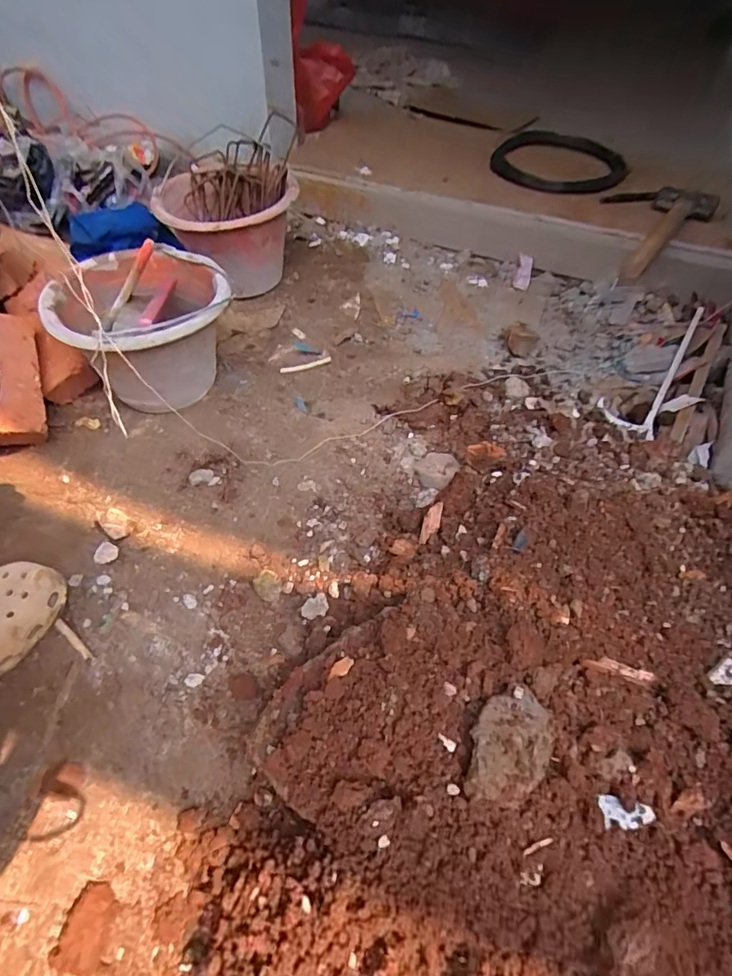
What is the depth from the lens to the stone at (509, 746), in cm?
38.5
